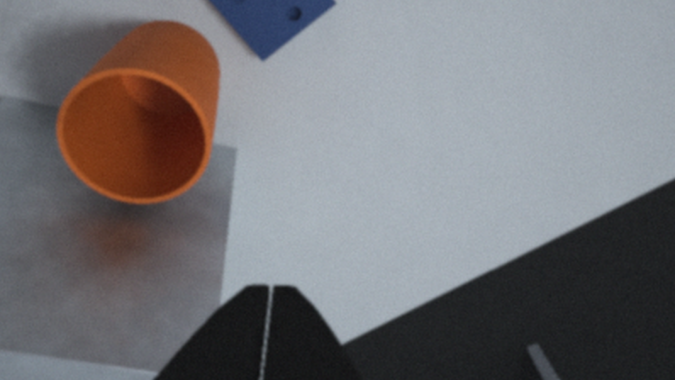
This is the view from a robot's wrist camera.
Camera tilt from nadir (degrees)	33
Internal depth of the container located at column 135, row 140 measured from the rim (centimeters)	12
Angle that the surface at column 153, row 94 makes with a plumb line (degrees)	90
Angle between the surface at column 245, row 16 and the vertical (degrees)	90
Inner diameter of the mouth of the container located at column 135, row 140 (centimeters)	8
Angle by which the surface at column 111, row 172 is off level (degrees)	89
